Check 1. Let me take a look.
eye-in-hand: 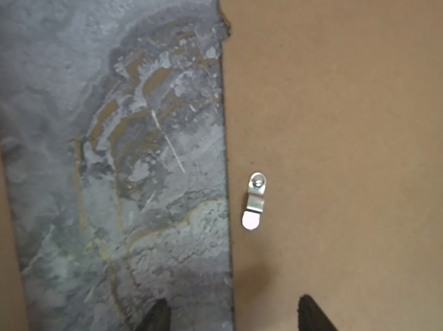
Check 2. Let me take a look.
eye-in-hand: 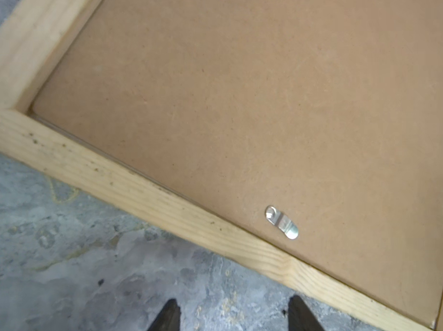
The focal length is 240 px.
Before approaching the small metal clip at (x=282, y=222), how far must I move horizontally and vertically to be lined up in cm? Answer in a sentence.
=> Depth aside, aligning with the small metal clip at (x=282, y=222) needs a move of 3.0 cm to the right and 0.1 cm up.
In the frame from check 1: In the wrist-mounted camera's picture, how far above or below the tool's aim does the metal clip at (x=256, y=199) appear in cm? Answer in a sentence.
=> In the tool frame, the up-or-down offset from the tool line to the metal clip at (x=256, y=199) is 3.0 cm up.
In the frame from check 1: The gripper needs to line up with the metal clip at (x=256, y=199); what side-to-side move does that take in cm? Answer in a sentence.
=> Lining my fingers up with the metal clip at (x=256, y=199) takes a sideways move of 1.1 cm to the right.
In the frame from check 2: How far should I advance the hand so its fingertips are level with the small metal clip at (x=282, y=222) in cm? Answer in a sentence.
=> The remaining forward travel before the fingers are even with the small metal clip at (x=282, y=222) is 5.2 cm.
